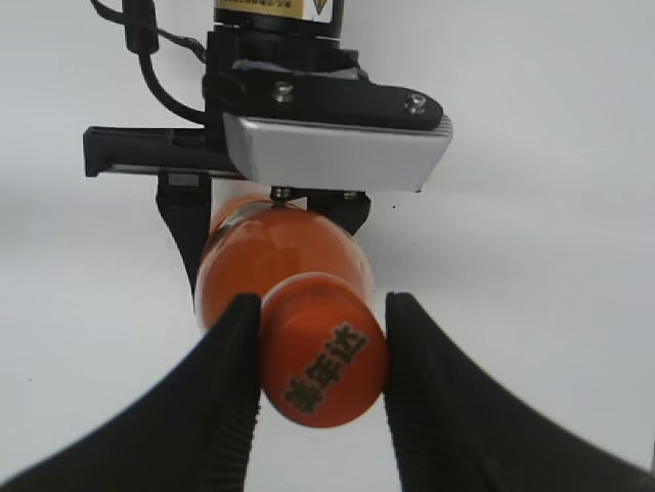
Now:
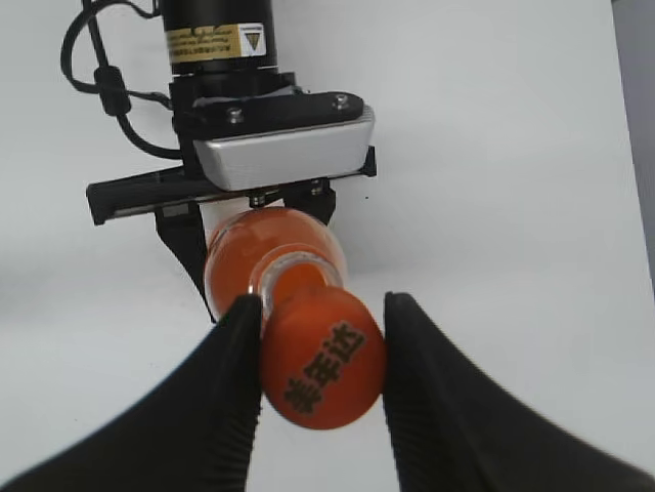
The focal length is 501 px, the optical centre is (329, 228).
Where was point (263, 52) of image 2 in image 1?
[328, 19]
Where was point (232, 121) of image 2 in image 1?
[278, 99]
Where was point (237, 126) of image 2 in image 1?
[283, 107]
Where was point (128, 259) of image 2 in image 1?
[118, 217]
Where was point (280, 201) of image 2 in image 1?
[305, 199]
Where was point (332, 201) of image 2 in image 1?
[365, 211]
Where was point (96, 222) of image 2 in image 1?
[88, 174]
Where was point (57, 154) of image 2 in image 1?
[64, 81]
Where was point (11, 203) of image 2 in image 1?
[1, 125]
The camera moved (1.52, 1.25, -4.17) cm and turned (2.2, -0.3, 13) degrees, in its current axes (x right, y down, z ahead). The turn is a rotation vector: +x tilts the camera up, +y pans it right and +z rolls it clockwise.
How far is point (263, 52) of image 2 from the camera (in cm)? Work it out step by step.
Same point in image 1: (328, 19)
Lens distortion: small
Without the rotation = (328, 19) rotated by (-2.2, 0.3, -13) degrees = (286, 46)
Disparity in x = 286 - 263 = 23 px
Pixels from centre = 286 - 329 = -43 px
Depth = (focal length · move right - pixels from centre · move ahead) / disparity = (501 · 1.52 - (-43) · (-4.17)) / 23 = (761.52 - 179.31) / 23 = 582.21 / 23 = 25.3 cm
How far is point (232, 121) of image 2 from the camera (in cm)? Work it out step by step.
Same point in image 1: (278, 99)
Lens distortion: small
Without the rotation = (278, 99) rotated by (-2.2, 0.3, -13) degrees = (256, 134)
Disparity in x = 256 - 232 = 24 px
Pixels from centre = 256 - 329 = -73 px
Depth = (focal length · move right - pixels from centre · move ahead) / disparity = (501 · 1.52 - (-73) · (-4.17)) / 24 = (761.52 - 304.41) / 24 = 457.11 / 24 = 19.0 cm
